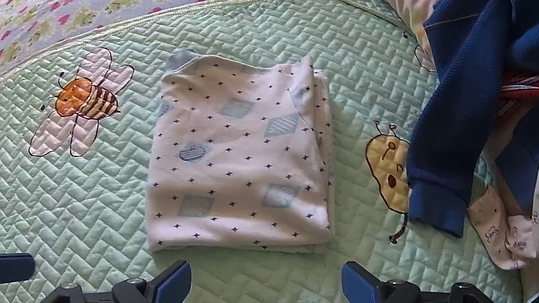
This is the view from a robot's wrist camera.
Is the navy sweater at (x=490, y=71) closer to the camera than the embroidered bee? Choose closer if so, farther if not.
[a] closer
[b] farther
a
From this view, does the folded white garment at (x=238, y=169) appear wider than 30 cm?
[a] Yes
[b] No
b
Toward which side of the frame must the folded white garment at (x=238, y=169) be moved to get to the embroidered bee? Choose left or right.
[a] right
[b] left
b
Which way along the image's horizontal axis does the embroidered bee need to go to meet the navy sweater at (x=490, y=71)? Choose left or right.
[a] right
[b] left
a
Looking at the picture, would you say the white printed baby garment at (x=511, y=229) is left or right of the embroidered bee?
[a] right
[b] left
a
